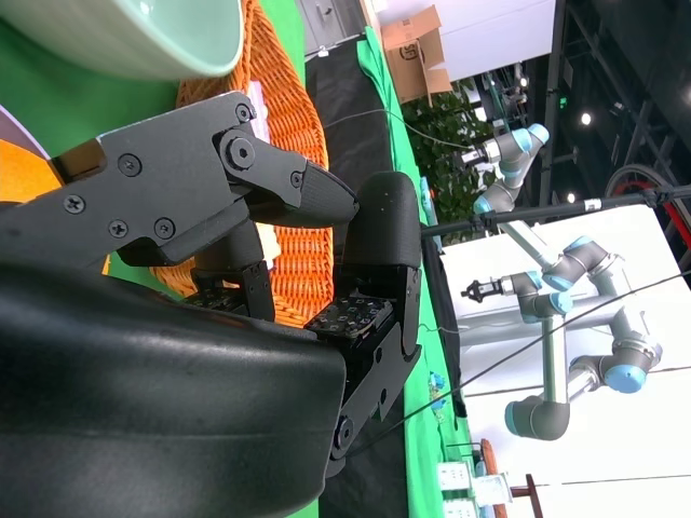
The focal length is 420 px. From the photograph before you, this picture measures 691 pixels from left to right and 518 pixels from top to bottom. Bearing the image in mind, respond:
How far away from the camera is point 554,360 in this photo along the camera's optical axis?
4.423 feet

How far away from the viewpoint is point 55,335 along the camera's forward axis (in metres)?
0.059

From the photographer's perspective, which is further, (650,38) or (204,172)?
(650,38)

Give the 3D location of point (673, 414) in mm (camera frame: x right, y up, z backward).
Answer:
(1293, -629, -1662)

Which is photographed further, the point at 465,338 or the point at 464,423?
the point at 465,338

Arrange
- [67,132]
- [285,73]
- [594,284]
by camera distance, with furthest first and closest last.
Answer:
[594,284], [285,73], [67,132]

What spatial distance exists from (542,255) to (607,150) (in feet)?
14.093

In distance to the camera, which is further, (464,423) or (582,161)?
(582,161)

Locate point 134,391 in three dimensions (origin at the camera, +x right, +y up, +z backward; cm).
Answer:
(-3.3, -2.0, -6.4)

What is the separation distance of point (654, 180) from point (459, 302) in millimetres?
3921

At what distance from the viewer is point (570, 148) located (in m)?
5.657

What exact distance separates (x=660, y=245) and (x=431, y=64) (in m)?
1.650

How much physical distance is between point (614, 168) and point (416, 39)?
3906 mm

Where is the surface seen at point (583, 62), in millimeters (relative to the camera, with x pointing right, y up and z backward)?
(2741, 2298, -4872)

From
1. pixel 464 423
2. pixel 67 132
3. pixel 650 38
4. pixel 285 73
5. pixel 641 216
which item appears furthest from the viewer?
pixel 650 38

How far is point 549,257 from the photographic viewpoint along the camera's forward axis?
1.707 m

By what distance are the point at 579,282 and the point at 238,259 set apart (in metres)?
1.854

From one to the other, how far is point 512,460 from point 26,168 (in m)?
2.037

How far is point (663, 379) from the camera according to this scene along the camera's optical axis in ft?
5.579

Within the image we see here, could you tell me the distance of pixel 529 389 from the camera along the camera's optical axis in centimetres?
183.5

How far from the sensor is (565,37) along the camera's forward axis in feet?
15.912

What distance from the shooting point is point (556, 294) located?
1398 millimetres

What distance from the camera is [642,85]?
418.8 cm
